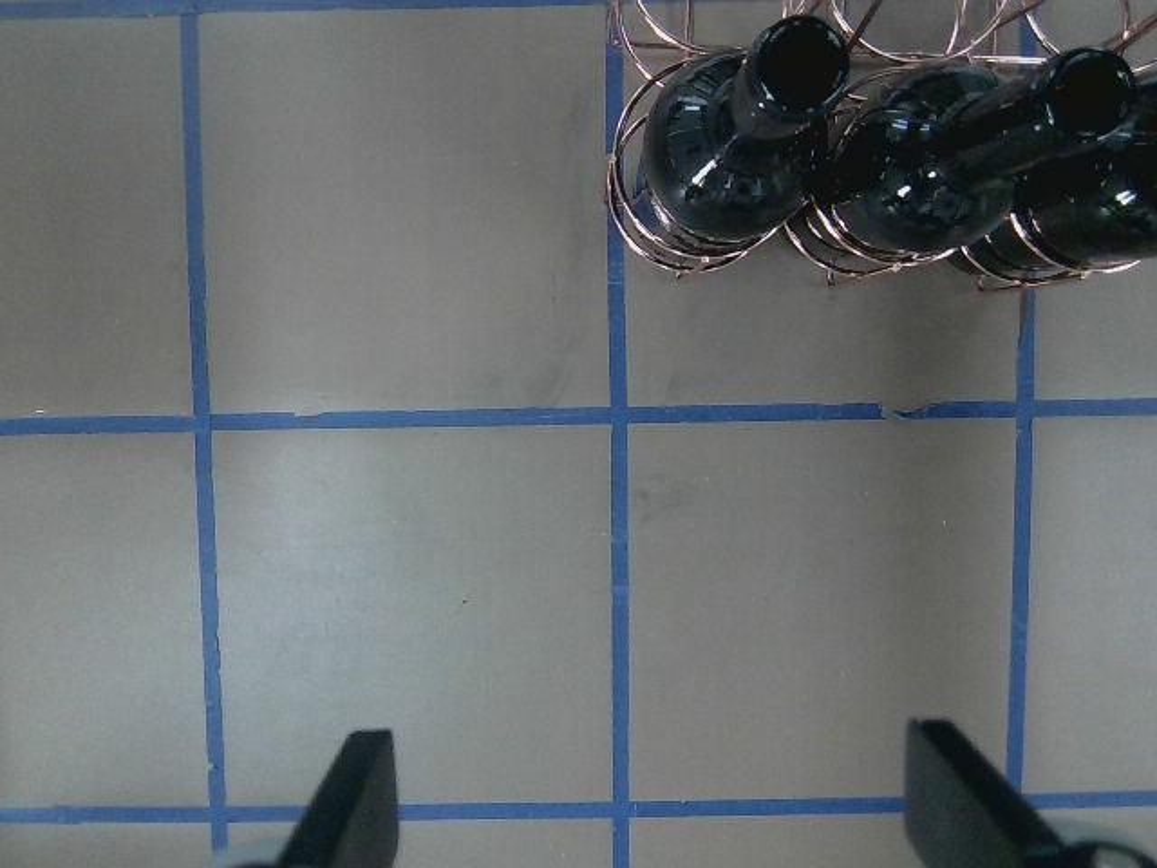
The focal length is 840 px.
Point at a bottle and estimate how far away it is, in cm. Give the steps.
Position in the image: (745, 185)
Endpoints: (657, 102), (825, 152)
Apparent size = sqrt((825 - 657)**2 + (152 - 102)**2) = 175 px
Actual size ~ 6.6 cm
Distance from the camera = focal length * actual size / apparent size = 840 * 6.6 / 175 = 31.7 cm
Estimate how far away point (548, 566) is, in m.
0.492
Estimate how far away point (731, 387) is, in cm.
48.5
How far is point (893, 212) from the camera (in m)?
0.324
